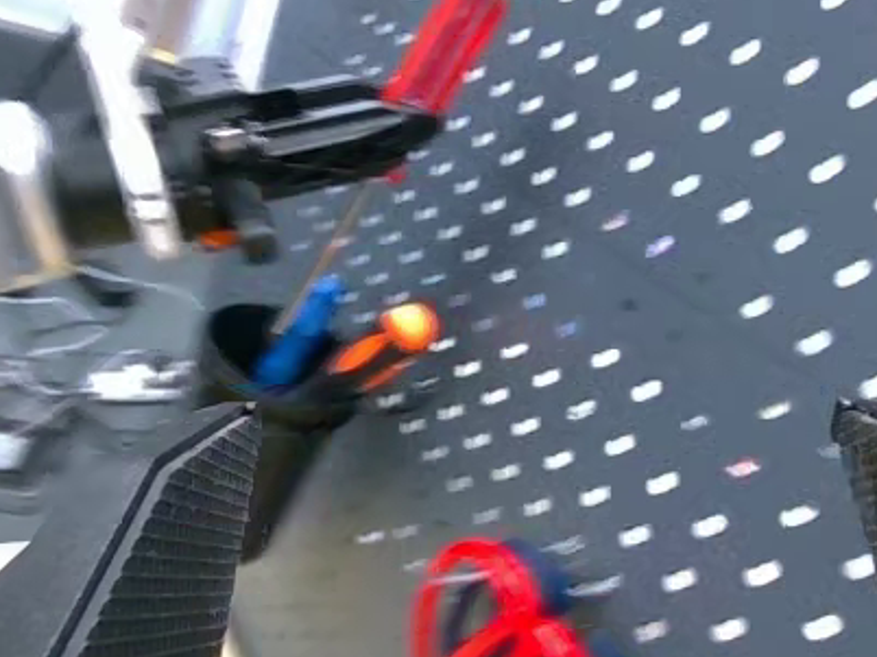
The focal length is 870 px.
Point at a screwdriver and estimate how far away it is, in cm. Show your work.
Location: (406, 328)
Edge pixels: (327, 395), (431, 309)
Size in pixels = √((431 − 327)² + (395 − 309)²) = 135 px
True size ≈ 6.0 cm
Distance from the camera = focal length × true size / size in pixels = 870 × 6.0 / 135 = 38.7 cm
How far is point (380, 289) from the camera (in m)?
0.430
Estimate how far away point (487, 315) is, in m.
0.360
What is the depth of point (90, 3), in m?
0.251
